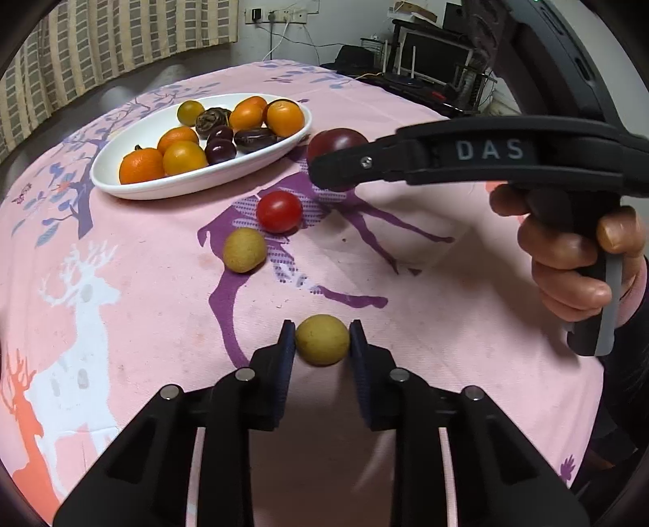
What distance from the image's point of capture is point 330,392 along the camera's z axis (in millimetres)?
110

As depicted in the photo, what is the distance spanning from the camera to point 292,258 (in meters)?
0.160

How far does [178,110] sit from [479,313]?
0.402 meters

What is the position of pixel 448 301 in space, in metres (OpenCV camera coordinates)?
(0.083, 0.022, 0.146)

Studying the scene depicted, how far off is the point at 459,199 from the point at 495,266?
0.082 m

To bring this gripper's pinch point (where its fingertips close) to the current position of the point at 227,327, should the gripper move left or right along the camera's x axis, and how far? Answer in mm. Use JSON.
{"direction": "left", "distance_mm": 51}

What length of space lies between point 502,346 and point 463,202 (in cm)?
14.6

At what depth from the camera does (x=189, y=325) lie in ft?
0.410

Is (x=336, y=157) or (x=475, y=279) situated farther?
(x=475, y=279)

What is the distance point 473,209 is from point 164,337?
0.272 metres

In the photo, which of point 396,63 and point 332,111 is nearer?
point 332,111

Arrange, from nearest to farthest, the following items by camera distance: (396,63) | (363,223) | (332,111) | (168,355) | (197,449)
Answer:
(197,449), (168,355), (363,223), (332,111), (396,63)

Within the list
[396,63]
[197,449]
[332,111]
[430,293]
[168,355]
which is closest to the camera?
[197,449]

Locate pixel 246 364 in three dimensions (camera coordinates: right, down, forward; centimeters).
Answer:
(-3.8, 4.9, 11.6)

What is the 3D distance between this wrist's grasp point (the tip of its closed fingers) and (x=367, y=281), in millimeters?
45

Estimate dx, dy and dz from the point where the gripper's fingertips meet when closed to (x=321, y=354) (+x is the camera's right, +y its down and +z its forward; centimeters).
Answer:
(0.1, 0.6, -2.0)

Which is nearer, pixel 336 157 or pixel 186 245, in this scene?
pixel 336 157

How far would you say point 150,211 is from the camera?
168 mm

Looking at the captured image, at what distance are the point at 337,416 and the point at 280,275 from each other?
0.289 feet

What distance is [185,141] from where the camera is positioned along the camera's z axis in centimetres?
16.7

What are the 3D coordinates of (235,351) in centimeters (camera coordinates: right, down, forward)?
(-4.5, 4.4, 12.0)

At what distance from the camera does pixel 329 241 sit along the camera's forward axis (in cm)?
17.1

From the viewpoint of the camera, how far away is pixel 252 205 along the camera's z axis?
0.185 meters

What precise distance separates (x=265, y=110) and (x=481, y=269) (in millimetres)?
241

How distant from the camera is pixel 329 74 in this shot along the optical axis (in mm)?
459

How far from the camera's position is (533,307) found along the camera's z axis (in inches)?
5.64

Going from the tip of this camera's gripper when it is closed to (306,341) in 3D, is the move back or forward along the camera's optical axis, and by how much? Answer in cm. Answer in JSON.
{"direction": "back", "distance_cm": 1.8}
